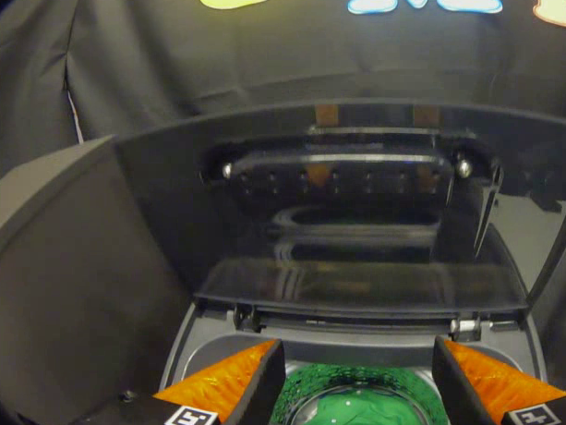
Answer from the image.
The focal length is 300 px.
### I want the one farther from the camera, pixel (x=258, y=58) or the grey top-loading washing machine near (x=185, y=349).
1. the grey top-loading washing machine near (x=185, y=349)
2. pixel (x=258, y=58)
2. pixel (x=258, y=58)

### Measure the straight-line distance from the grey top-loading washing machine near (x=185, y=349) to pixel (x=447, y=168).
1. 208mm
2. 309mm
2. 309mm

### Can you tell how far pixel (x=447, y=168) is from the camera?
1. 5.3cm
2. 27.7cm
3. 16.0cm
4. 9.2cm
3. 16.0cm

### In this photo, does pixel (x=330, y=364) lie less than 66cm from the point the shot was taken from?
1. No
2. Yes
2. Yes

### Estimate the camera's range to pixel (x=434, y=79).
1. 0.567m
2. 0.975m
1. 0.567m

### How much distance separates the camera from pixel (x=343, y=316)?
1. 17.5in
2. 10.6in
2. 10.6in

